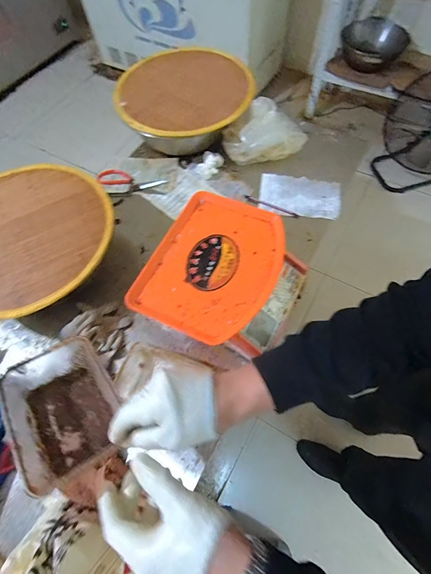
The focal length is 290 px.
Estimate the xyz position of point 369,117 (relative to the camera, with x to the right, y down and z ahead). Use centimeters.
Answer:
(105.7, -116.8, 200.7)

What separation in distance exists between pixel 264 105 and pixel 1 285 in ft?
2.370

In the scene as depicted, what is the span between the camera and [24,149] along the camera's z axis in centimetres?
199.9

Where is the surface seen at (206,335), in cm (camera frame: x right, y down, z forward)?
(-1.6, 8.1, 49.4)

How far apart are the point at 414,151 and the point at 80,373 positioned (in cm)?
210.5

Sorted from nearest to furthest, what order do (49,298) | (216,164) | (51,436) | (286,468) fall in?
(51,436)
(49,298)
(216,164)
(286,468)

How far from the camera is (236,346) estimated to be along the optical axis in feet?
1.822

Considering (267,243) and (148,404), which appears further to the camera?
(267,243)

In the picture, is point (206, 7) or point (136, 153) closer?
point (136, 153)

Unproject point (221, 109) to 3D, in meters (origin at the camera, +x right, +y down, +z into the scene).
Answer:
(0.015, -0.464, 0.763)

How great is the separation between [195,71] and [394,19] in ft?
5.573

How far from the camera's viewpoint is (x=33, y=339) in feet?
2.130

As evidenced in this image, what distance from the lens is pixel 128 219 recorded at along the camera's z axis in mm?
769

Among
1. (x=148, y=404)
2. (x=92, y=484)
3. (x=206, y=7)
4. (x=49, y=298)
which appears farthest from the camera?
(x=206, y=7)

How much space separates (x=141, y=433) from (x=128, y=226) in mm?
561

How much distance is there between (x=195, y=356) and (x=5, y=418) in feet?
1.116

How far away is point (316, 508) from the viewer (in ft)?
3.781

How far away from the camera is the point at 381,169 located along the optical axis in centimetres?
178.6

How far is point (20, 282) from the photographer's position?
0.557m

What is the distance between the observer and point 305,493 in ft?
3.857

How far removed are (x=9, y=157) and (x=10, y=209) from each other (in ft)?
5.812

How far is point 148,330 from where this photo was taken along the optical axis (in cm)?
63.7

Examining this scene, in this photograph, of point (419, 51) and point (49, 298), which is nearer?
point (49, 298)
